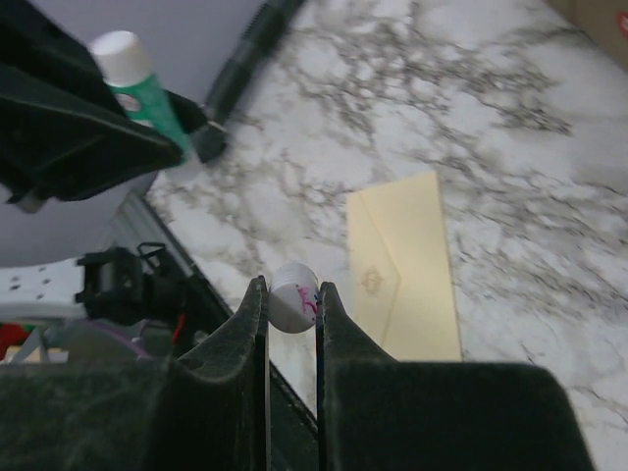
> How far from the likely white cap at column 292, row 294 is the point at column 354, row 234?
They're about 12.7 inches apart.
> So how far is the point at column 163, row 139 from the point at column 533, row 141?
Straight line: 13.3 inches.
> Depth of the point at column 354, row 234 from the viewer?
The depth is 17.6 inches.
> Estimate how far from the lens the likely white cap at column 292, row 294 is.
The likely white cap at column 292, row 294 sits about 5.1 inches away.
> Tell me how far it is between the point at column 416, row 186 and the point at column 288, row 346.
~9.3 inches
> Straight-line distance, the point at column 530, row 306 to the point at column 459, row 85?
Estimated: 9.7 inches.
